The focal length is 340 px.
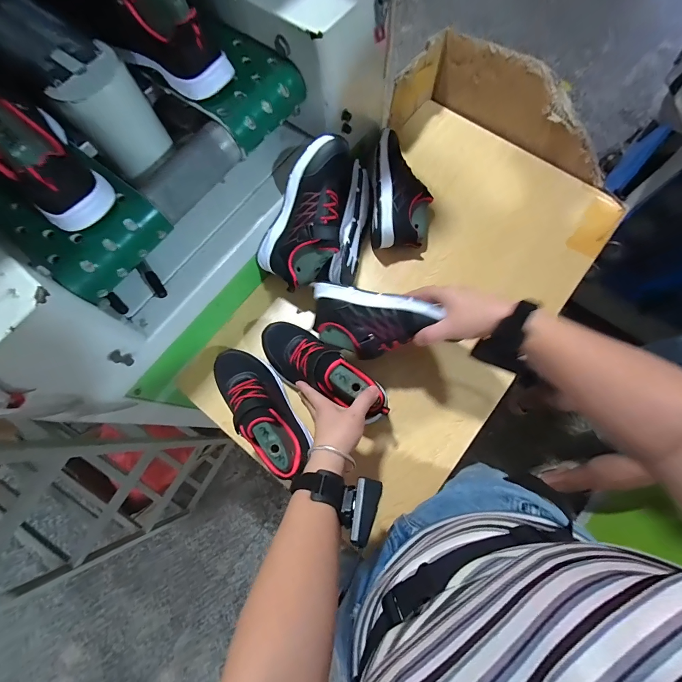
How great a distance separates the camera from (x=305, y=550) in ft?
1.055

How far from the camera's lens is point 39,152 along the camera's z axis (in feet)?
1.090

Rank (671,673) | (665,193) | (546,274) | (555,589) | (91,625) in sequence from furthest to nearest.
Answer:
(91,625) → (665,193) → (546,274) → (555,589) → (671,673)

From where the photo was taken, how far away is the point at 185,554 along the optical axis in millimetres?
1203

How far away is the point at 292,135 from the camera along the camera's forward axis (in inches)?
22.88

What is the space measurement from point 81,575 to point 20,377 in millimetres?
1312

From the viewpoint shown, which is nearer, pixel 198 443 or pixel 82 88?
pixel 82 88

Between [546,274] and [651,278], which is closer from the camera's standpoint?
[546,274]

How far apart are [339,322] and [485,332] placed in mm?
215

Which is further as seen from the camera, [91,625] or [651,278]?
[91,625]

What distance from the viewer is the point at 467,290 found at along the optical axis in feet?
1.506

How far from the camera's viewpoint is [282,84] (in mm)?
463

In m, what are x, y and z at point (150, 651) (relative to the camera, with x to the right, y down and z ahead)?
(-0.650, 1.060, 1.145)

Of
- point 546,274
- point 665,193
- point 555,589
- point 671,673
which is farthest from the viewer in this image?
point 665,193

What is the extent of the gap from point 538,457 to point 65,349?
4.496 feet

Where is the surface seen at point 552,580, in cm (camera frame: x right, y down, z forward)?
(12.2, 13.8, 19.4)

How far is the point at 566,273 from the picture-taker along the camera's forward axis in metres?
0.608

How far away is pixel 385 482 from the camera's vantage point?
0.543m

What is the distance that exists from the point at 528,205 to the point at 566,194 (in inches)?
2.94

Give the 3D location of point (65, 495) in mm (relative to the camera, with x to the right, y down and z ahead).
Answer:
(-576, 322, 700)

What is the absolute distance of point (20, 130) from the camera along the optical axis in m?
0.331

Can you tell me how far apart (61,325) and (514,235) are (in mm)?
728

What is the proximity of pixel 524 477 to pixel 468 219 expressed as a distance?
100.4 cm
